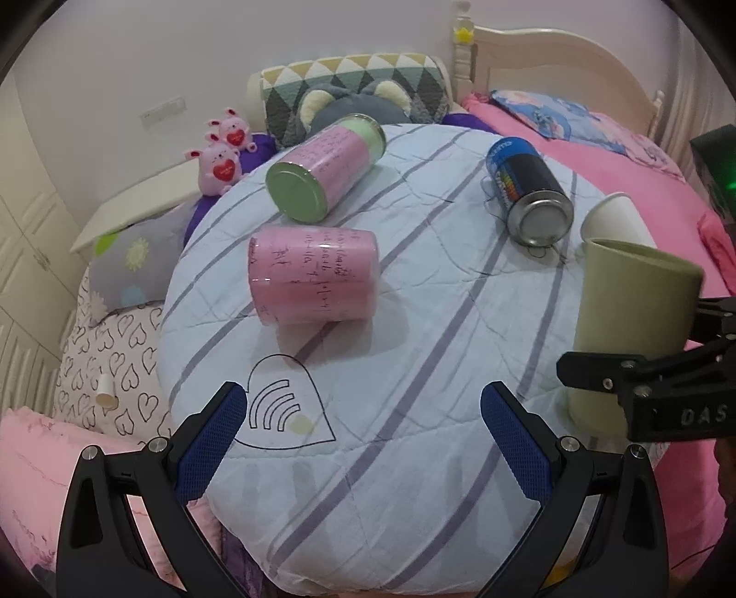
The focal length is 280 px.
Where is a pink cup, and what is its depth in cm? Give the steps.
Location: (305, 273)
Endpoints: (249, 275), (378, 275)
Span in the image = 378 − 249 = 129 px
Physical span ≈ 7.1 cm
Distance = focal length × physical span / span in the image = 280 × 7.1 / 129 = 15.4 cm
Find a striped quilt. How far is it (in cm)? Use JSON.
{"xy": [384, 484], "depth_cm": 12.5}
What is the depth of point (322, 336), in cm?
18.2
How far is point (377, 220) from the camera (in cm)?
25.0
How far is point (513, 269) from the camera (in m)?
0.207
